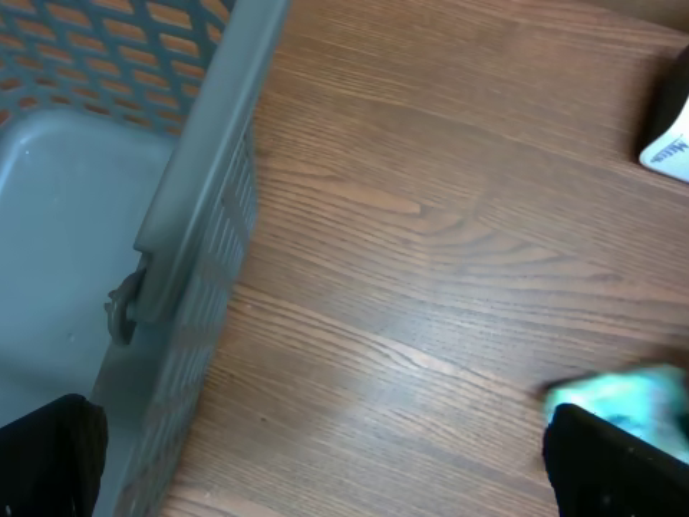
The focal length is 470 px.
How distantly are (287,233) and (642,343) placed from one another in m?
0.32

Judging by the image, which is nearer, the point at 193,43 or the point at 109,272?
the point at 193,43

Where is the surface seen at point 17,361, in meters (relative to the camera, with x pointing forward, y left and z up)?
(0.358, 0.263, -0.083)

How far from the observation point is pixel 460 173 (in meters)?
0.43

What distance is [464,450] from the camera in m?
0.39

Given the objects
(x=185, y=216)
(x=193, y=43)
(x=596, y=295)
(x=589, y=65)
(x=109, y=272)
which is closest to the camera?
(x=185, y=216)

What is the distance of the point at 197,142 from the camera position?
157 millimetres

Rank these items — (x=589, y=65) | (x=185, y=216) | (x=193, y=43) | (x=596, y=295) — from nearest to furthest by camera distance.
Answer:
(x=185, y=216), (x=193, y=43), (x=596, y=295), (x=589, y=65)

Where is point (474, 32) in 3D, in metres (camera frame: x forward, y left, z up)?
(0.454, -0.124, 0.217)

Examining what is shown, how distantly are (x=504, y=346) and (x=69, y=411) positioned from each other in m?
0.37

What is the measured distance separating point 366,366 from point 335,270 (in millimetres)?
86

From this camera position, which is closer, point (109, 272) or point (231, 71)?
point (231, 71)

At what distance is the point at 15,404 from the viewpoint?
1.158 ft

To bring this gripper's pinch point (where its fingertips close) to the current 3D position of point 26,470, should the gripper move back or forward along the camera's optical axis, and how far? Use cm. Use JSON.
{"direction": "back", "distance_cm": 2.3}

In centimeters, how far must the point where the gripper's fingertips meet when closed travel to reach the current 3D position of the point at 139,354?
8.5

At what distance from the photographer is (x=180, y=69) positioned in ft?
0.99

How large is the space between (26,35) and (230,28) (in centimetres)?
21.2

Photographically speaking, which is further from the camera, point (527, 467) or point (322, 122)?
point (322, 122)

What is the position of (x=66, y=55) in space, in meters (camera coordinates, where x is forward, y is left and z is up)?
(0.303, 0.187, 0.137)

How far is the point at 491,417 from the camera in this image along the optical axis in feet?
1.28

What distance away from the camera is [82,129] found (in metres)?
0.39

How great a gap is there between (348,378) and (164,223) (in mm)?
272

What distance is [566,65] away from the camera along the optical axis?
45.2 centimetres

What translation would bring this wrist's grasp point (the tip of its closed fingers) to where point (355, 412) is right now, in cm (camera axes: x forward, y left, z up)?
(29.2, -1.4, -9.4)

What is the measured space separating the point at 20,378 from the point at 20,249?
4.16 inches

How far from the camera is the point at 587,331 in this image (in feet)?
1.34

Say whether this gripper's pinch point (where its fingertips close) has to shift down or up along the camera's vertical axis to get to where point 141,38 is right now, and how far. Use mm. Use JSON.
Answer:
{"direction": "up", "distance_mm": 171}
